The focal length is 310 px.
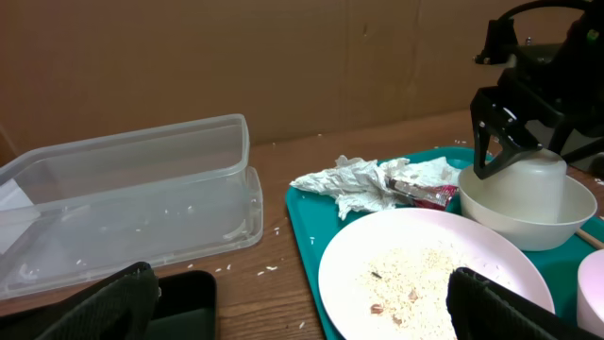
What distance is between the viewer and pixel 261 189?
469 mm

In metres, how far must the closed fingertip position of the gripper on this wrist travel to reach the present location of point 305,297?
0.214

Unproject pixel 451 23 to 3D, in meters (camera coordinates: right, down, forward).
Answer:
(0.277, -0.277, 0.568)

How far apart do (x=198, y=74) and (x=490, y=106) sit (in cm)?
45.4

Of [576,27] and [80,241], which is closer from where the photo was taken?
[576,27]

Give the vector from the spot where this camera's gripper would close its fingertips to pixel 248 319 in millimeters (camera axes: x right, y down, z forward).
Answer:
(-49, 101, 182)

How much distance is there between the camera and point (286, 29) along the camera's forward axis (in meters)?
0.524

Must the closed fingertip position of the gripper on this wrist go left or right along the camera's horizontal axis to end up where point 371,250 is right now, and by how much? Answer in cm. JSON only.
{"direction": "right", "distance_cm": 7.1}

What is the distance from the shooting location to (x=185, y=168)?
18.34 inches

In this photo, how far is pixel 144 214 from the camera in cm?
32.2

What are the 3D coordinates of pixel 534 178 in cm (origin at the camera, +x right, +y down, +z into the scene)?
(21.3, 0.7, 27.9)

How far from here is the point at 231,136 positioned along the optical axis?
0.448 metres

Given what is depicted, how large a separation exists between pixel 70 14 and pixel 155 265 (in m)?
0.409

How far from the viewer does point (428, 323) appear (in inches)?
9.58

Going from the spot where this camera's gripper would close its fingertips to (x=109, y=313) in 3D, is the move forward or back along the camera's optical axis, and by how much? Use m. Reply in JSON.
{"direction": "back", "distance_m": 0.022}

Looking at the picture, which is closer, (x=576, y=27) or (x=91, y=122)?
(x=576, y=27)

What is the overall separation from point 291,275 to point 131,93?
43.2cm

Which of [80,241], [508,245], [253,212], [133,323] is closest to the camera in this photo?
[133,323]

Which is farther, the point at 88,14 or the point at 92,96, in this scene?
the point at 92,96

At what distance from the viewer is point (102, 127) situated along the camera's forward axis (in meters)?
0.550

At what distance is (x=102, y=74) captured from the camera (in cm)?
50.8

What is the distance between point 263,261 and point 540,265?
0.273 m

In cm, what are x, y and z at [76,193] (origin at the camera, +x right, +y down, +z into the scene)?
(-34.3, 3.3, 46.1)

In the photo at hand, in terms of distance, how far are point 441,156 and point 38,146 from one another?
0.697 metres

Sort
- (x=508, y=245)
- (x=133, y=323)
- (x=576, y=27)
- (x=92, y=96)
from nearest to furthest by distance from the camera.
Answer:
(x=133, y=323) → (x=576, y=27) → (x=508, y=245) → (x=92, y=96)

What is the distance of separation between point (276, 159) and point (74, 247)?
1.036 feet

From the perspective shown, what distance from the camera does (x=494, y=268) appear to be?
0.278 m
